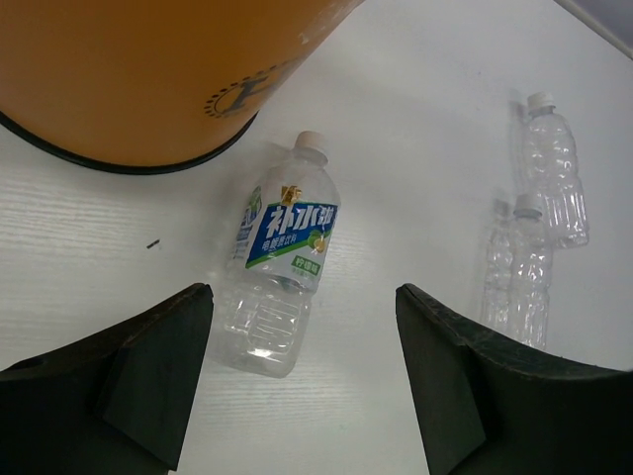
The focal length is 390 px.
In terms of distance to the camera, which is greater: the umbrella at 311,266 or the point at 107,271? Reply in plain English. I'd need a view that shows the umbrella, and this one doesn't.
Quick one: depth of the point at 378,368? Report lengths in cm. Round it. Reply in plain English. Roughly 39 cm.
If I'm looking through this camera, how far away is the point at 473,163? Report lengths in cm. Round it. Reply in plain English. Around 49 cm.
